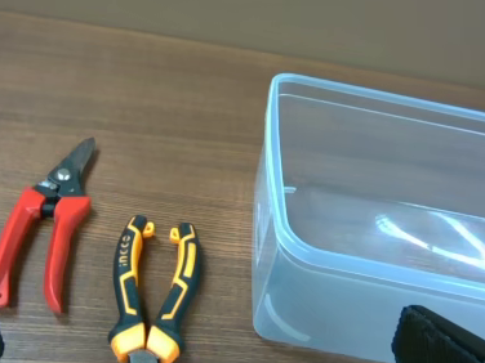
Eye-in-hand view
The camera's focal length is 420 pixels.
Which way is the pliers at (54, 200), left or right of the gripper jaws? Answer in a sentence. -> Relative to my fingers, the pliers at (54, 200) is on my left.
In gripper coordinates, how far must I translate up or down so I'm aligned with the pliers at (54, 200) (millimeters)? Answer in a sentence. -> The up/down move of the end effector in its own frame that lines it up with the pliers at (54, 200) is 77 millimeters down.
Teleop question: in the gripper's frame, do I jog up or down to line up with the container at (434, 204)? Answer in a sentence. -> In the gripper's own frame, the vertical direction toward the container at (434, 204) is down.
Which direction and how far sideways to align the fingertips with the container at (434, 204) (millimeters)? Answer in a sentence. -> The TCP must translate sideways to align with the container at (434, 204), by 211 millimeters to the right.
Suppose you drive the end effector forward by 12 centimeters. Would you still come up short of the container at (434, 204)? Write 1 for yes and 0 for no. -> 1
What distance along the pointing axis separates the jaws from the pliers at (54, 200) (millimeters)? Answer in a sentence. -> In the pointing direction, the distance still to close between the jaws and the pliers at (54, 200) is 196 millimeters.
